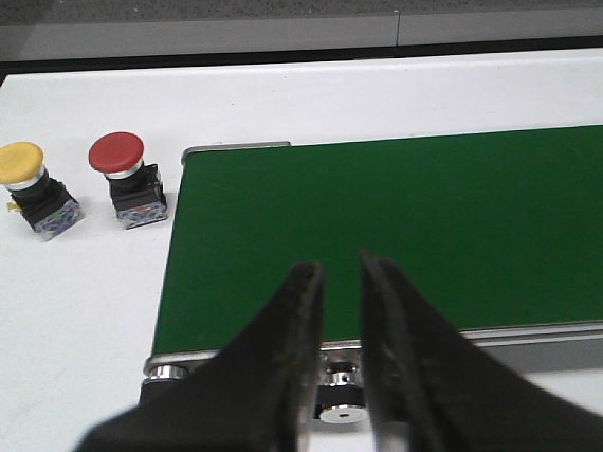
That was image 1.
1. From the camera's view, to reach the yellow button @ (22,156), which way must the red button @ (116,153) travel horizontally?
left
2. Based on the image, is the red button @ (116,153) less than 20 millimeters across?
no
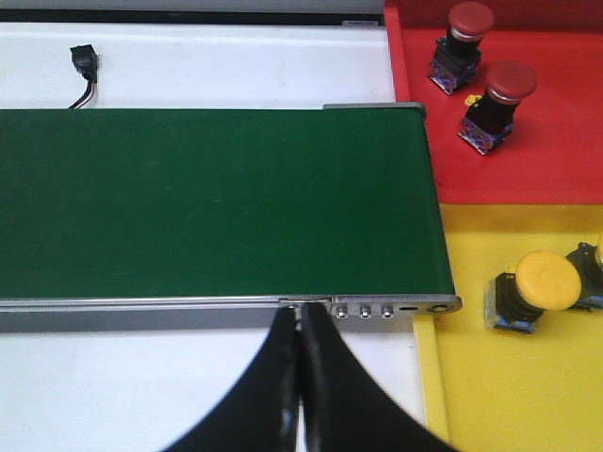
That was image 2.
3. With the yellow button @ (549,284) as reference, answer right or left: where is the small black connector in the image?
left
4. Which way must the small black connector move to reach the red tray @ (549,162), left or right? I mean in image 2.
right
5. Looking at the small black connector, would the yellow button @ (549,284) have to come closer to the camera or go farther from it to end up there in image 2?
farther
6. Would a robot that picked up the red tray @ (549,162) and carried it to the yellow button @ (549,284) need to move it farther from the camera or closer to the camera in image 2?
closer
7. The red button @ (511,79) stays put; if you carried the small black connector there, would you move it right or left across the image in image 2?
right
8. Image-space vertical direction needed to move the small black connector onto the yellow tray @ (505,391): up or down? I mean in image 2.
down
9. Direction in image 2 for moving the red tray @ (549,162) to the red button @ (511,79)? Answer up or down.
up
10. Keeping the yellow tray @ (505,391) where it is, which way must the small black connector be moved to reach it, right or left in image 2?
right
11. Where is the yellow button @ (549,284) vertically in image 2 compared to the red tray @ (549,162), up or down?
down
